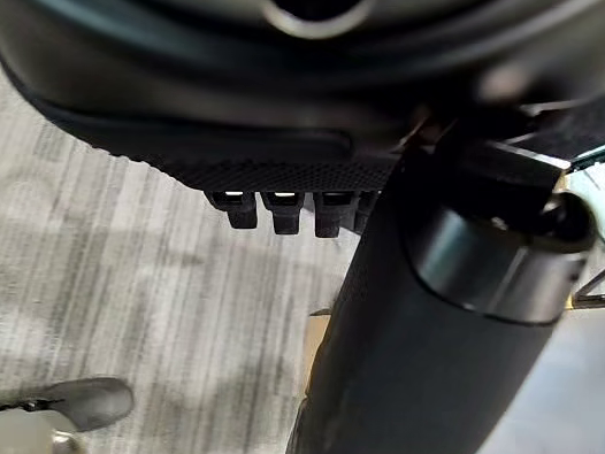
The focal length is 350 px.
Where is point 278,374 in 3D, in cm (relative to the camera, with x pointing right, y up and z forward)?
(-4.2, -26.6, 60.7)

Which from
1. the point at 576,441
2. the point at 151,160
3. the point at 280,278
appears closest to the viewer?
the point at 151,160

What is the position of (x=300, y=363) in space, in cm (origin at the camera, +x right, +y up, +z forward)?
(-0.3, -25.8, 63.3)

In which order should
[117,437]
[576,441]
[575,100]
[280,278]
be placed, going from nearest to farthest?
[575,100] → [576,441] → [117,437] → [280,278]

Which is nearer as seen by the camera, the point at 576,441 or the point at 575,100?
the point at 575,100

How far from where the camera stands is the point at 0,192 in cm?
47.7

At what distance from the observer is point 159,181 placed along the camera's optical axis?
0.572 metres

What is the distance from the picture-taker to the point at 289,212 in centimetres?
17.1

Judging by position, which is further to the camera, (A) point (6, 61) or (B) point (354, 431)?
(B) point (354, 431)

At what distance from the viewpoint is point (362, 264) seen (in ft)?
0.274

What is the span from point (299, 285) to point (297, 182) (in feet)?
1.904

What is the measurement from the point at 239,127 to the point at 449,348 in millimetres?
61

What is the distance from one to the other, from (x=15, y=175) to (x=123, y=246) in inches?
6.32

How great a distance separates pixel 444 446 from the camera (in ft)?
0.266

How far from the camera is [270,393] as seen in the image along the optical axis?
592 mm

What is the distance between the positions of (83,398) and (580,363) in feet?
1.910

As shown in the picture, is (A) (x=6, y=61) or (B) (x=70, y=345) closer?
(A) (x=6, y=61)

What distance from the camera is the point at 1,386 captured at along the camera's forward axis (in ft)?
1.409

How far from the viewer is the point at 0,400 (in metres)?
0.425

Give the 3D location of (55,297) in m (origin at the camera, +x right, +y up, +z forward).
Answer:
(-0.337, -0.097, 0.479)

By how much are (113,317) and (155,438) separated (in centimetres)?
19.0

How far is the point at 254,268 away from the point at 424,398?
55.7 cm

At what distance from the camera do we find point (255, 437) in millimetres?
566
